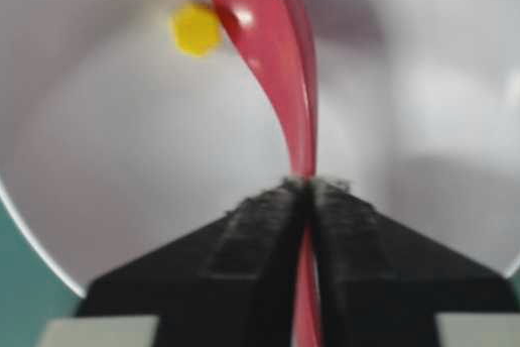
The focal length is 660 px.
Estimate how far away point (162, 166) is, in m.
0.197
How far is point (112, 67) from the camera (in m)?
0.190
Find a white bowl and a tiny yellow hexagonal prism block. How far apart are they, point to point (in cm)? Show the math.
White bowl: at (453, 20), depth ≈ 18.4 cm
Tiny yellow hexagonal prism block: at (196, 22), depth ≈ 19.2 cm
Difference in the image plane ≈ 7.4 cm
Depth difference = 19.2 - 18.4 = 0.8 cm
Straight-line distance = sqrt(difference in the image plane^2 + depth difference^2) = sqrt(7.4^2 + 0.8^2) = 7.4 cm
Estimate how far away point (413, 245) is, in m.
0.099
